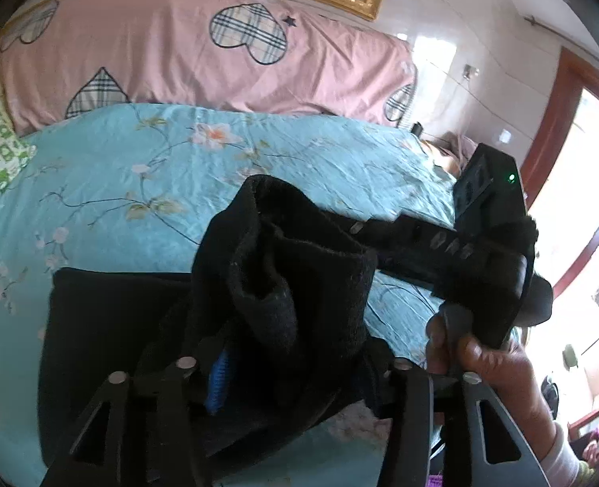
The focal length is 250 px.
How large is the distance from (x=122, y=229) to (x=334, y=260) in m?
0.271

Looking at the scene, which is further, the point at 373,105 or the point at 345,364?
the point at 373,105

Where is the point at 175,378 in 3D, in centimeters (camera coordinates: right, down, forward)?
(-4.0, 4.3, 6.3)

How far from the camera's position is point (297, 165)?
0.413m

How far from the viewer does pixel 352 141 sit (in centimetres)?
55.9

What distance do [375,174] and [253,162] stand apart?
23.4cm

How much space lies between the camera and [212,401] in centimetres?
6.3

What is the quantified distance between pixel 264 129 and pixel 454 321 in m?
0.504

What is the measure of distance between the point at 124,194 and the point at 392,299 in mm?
368

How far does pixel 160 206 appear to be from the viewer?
27.8cm

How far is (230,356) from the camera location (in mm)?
84

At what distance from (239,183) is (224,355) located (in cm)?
31.1

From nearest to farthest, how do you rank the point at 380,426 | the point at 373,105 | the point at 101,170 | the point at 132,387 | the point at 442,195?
the point at 132,387 < the point at 380,426 < the point at 101,170 < the point at 442,195 < the point at 373,105

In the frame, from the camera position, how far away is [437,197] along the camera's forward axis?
456mm

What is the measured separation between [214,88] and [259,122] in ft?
0.479

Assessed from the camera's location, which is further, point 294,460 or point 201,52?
point 201,52

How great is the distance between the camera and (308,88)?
570 mm

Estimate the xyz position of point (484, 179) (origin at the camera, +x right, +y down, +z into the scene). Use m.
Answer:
(0.117, -0.041, 0.121)

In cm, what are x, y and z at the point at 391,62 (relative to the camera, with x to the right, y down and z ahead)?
(32.4, -63.2, 64.2)

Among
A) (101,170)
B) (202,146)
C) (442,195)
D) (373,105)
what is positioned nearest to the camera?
(101,170)

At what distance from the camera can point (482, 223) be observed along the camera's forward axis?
12.0cm

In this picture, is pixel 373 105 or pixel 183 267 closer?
pixel 183 267

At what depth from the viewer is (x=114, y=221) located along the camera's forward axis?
24.0 cm
